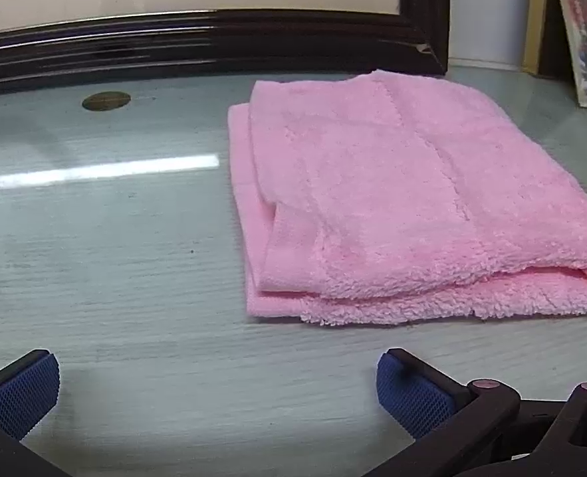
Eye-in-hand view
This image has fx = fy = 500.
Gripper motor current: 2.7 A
the depth at the spot at (x=467, y=345)? I need it in m.
0.178 metres.
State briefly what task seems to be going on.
The gripper seems to be handling or folding a towel.
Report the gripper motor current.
2.7 A
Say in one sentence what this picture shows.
A folded pink towel lies on a pale, shiny tabletop, with the dark fingers of a gripper at the bottom of the view.
In this picture, how far from the camera is the spot at (x=512, y=244)? I need it in m.
0.174 metres.
How much distance separates the camera from the pink towel near (x=415, y=199)? I need it in m.
0.198 metres.
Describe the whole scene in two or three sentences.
A fluffy pink towel, already folded, rests on a pale grey-green surface that reflects a bright strip of light. Behind it is a dark, glossy frame, and a small brown oval mark is visible on the left. Two gripper fingers with blue textured pads reach in from the bottom corners.
